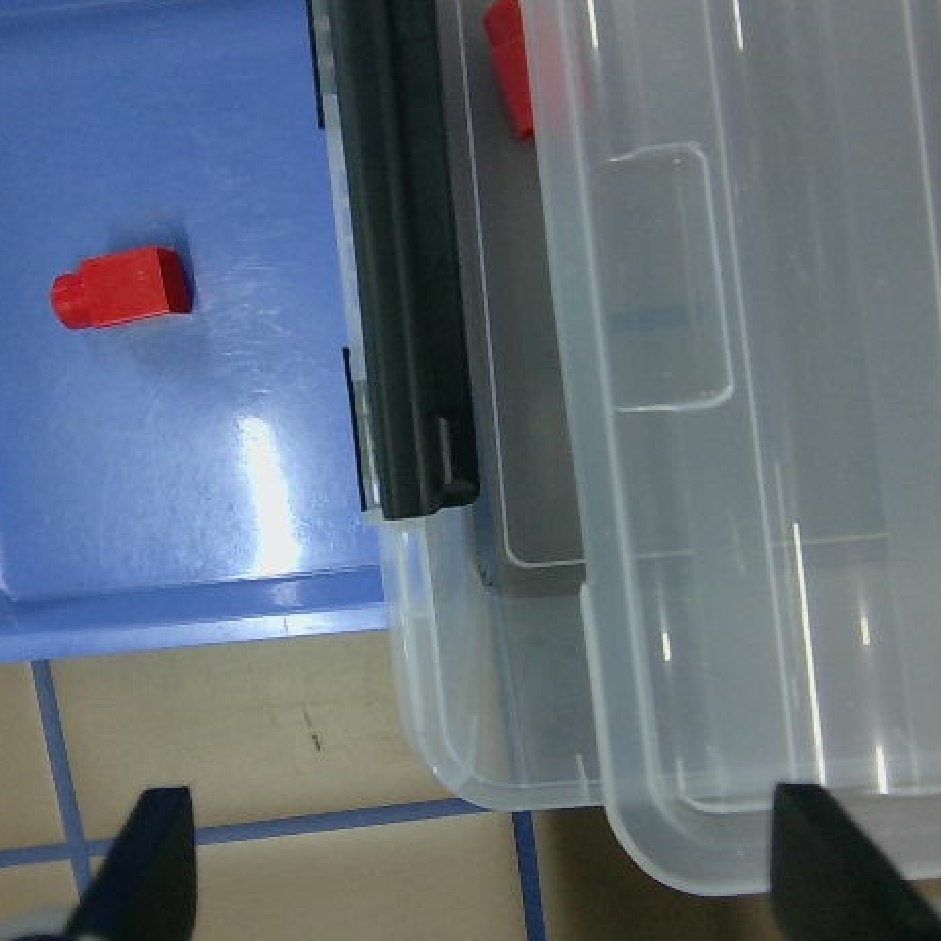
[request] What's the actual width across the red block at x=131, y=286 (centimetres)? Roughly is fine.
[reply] 3 cm.
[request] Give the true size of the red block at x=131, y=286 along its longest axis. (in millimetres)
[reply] 60 mm.
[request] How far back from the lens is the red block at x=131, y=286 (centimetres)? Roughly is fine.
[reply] 43 cm.
